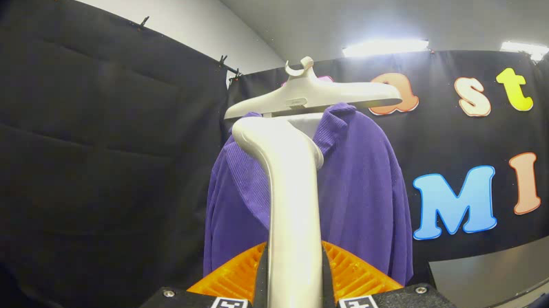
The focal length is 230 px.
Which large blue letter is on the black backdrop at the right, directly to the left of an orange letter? the letter M
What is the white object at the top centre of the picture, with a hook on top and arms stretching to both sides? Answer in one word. hanger
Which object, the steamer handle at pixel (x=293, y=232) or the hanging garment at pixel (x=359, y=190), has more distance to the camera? The hanging garment is the more distant one.
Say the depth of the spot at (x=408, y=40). Roughly 2.214 metres from the viewpoint.
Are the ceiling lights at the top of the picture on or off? on
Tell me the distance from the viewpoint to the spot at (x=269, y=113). That's 0.443 metres.
